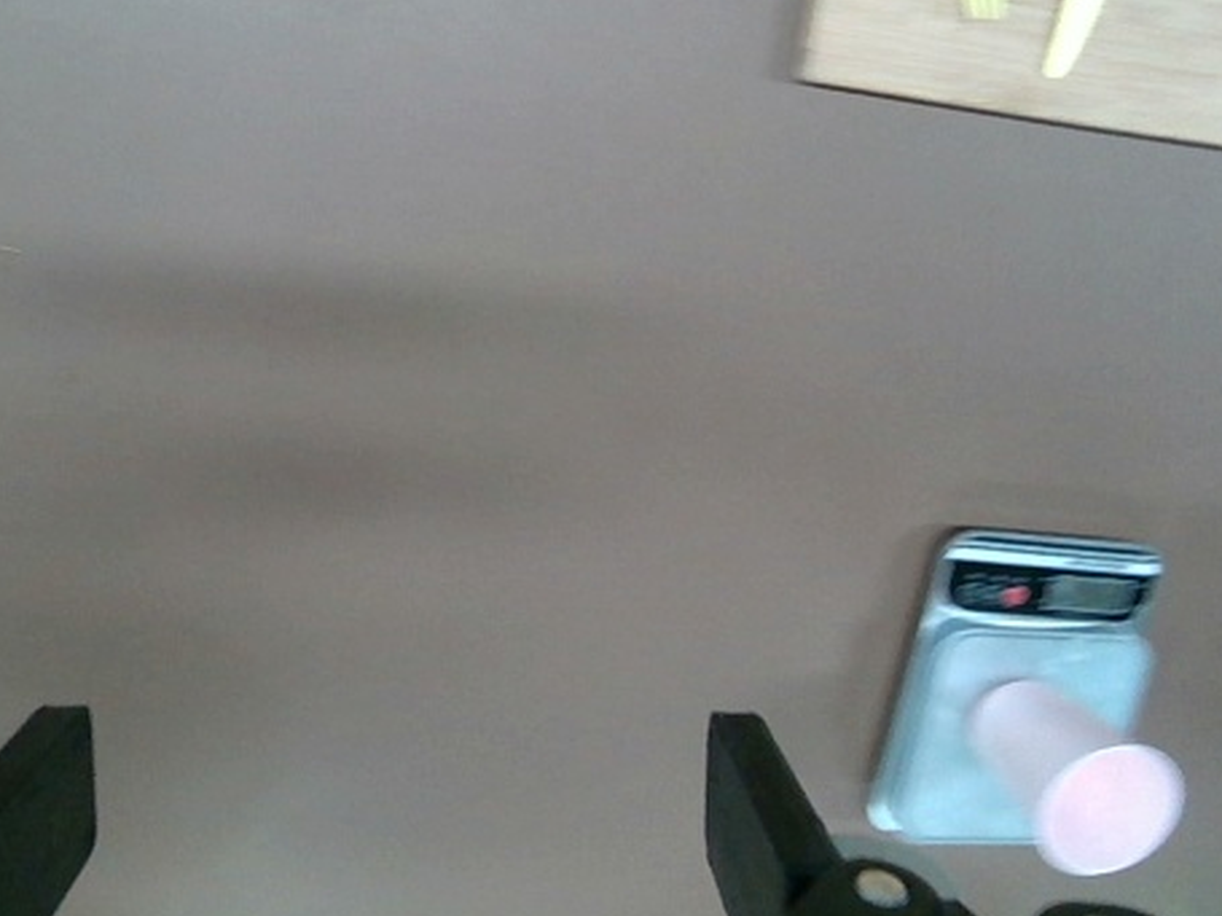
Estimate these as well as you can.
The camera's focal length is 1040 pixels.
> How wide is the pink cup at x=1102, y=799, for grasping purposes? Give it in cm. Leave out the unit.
7.1
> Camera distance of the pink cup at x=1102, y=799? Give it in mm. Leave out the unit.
545
